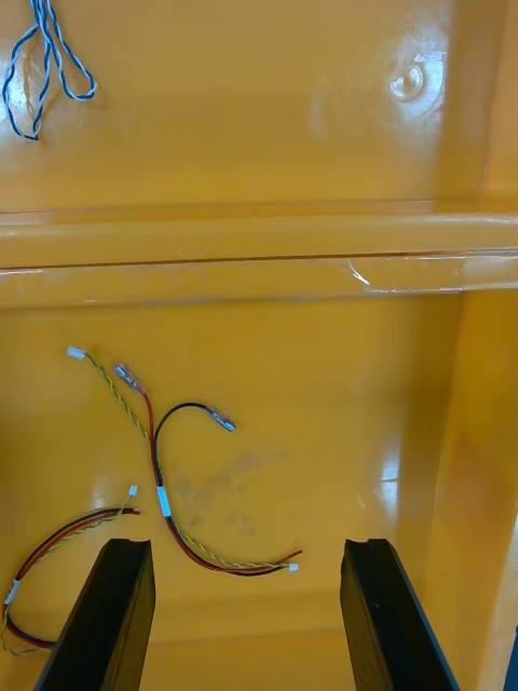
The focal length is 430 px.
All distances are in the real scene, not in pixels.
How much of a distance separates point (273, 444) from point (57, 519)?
0.148m

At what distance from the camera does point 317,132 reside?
20.9cm

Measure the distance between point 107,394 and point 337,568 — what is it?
0.663 feet

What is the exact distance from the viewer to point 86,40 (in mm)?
190

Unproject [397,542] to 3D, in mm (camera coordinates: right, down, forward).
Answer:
(104, 139, 297)

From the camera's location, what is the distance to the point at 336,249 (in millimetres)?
165

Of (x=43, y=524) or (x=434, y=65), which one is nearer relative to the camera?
(x=434, y=65)

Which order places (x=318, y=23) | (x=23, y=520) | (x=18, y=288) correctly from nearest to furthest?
(x=18, y=288) → (x=318, y=23) → (x=23, y=520)

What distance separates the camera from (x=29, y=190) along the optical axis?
0.208 m

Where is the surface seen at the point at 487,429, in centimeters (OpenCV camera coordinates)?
(12.9, 4.6, 23.0)

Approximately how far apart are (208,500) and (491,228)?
21.9cm

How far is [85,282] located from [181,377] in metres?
0.097

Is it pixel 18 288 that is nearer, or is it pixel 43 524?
pixel 18 288

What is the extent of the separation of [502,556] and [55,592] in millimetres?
282

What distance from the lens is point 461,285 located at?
171 millimetres

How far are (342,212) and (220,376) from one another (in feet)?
0.365

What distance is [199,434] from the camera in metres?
0.259

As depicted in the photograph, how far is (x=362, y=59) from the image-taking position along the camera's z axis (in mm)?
200

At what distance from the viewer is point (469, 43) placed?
0.202 m

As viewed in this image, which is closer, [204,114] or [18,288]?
[18,288]

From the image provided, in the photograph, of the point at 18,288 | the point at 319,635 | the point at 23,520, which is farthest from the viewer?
the point at 319,635

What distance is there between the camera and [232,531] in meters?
0.284

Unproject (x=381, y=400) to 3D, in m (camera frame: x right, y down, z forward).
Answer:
(0.080, 0.033, 0.259)
